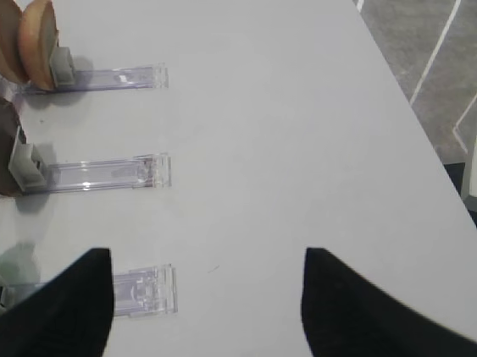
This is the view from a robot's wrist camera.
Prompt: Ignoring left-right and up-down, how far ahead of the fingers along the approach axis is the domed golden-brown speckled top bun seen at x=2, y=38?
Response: About 33.3 centimetres along the axis.

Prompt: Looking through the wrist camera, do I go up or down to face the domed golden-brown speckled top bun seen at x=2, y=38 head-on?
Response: Up, toward the domed golden-brown speckled top bun seen at x=2, y=38.

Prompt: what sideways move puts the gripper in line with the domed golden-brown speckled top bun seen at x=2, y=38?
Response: About 20.0 centimetres to the left, I think.

